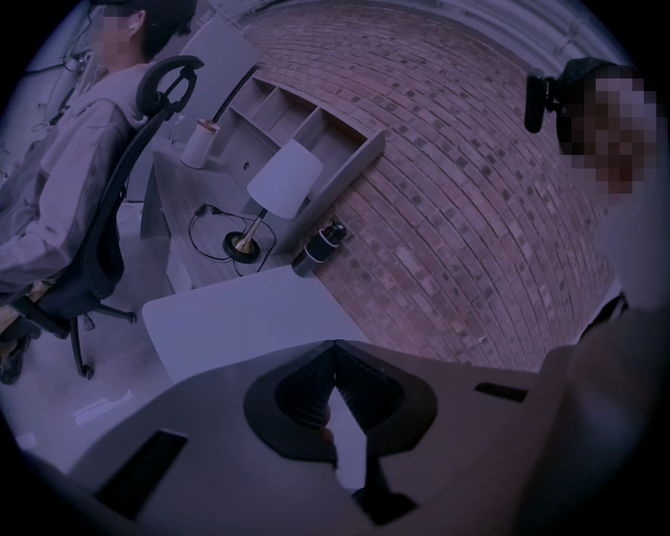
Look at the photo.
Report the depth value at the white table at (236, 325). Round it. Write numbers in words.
thirteen inches
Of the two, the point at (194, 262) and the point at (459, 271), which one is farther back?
the point at (459, 271)
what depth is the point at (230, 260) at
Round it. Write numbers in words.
seventeen inches
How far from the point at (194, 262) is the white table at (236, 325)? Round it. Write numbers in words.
eight inches
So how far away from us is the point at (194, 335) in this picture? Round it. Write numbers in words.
nine inches
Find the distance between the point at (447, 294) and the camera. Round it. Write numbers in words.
twenty-one inches
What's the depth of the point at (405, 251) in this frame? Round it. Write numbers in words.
twenty-two inches
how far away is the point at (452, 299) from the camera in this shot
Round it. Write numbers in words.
twenty inches
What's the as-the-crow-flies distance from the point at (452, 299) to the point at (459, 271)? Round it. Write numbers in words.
four inches
